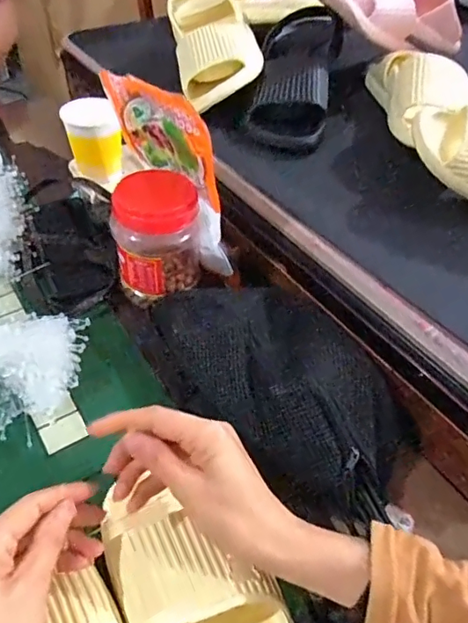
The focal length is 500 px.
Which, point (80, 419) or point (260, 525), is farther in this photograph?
point (80, 419)

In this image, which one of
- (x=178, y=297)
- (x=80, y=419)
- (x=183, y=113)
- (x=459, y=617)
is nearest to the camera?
(x=459, y=617)

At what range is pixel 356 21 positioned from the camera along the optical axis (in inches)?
24.37

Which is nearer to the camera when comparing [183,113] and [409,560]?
[409,560]

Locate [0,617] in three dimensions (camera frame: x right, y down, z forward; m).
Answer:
(-0.125, 0.164, 0.271)

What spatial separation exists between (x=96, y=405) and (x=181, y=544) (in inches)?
6.92

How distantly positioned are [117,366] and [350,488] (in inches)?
9.88

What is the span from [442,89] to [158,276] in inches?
14.81

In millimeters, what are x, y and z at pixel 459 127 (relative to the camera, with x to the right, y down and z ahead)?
(226, -184, 497)

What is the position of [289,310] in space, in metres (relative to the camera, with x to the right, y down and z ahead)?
(0.058, -0.001, 0.524)

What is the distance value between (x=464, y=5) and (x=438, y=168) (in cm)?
70.7

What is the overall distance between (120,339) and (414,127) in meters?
0.383

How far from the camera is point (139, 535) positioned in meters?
0.357

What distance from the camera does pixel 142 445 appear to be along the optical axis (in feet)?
1.079

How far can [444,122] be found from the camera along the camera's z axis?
1.676 feet

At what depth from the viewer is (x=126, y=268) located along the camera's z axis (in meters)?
0.538

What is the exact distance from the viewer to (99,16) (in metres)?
1.803

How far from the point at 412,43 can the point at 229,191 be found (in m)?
0.368

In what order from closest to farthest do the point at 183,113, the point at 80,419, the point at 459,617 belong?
the point at 459,617
the point at 183,113
the point at 80,419

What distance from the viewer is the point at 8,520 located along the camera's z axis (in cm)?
30.6

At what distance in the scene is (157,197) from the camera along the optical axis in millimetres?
502

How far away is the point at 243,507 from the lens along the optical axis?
31.7 centimetres

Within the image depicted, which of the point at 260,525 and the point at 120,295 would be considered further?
the point at 120,295
